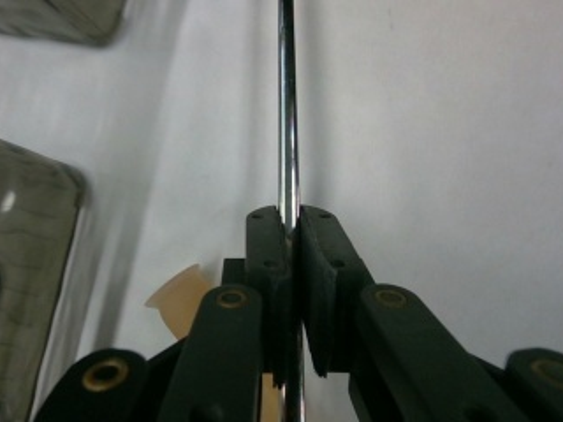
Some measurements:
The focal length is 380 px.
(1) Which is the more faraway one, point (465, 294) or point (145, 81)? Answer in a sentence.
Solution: Ranking point (465, 294) and point (145, 81) by depth, the farther comes out as point (145, 81).
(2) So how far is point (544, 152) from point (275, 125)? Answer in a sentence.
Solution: Measured point to point, point (544, 152) and point (275, 125) are 8.3 centimetres apart.
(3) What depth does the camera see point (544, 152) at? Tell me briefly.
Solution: The distance from the camera to point (544, 152) is 12.0 centimetres.
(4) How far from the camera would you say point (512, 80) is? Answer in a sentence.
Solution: From the look of it, point (512, 80) is 12.4 centimetres from the camera.
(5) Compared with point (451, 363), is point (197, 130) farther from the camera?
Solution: yes
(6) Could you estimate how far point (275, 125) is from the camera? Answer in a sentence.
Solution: The distance between the camera and point (275, 125) comes out to 13.3 centimetres.
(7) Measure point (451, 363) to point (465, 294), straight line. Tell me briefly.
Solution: Going straight from point (451, 363) to point (465, 294) covers 7.7 centimetres.
